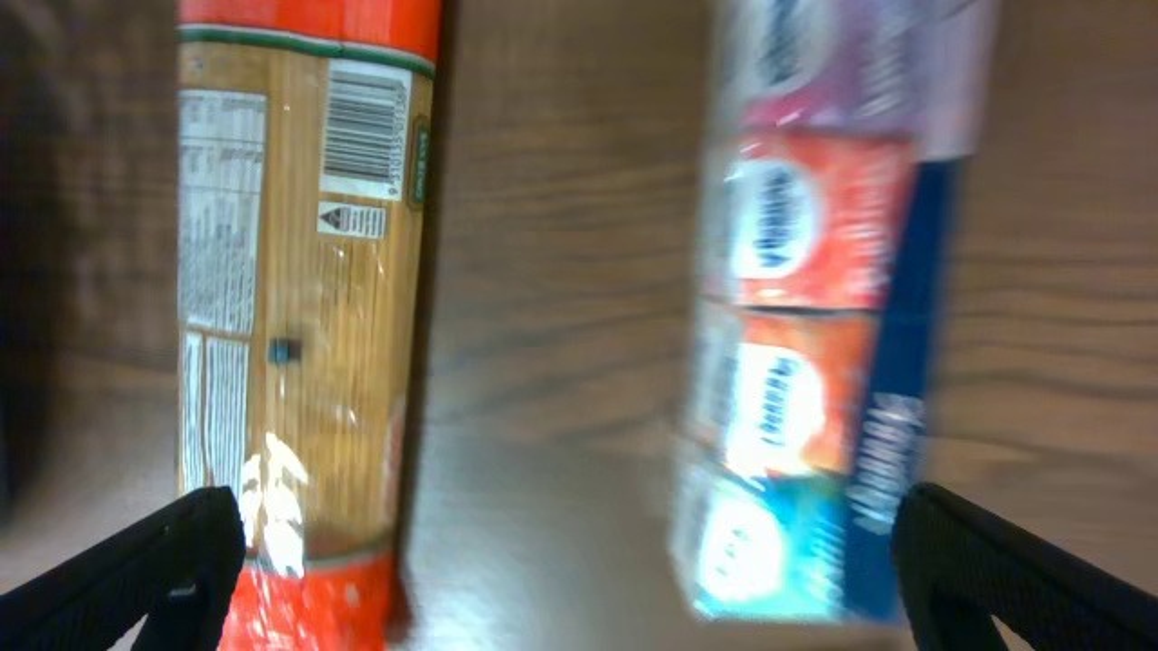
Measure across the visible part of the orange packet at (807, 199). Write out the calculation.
Real size: about 5.1 cm
Edge pixels: (802, 306), (810, 135)
Size in pixels = sqrt((810 - 802)^2 + (306 - 135)^2) = 171 px
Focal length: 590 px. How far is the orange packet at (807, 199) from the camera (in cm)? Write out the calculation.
Distance = focal length * real size / size in pixels = 590 * 5.1 / 171 = 17.6 cm
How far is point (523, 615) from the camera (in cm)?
25.8
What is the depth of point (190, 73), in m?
0.20
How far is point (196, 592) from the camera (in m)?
0.08
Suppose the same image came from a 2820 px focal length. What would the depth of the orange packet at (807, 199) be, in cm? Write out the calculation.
Distance = focal length * real size / size in pixels = 2820 * 5.1 / 171 = 84.1 cm
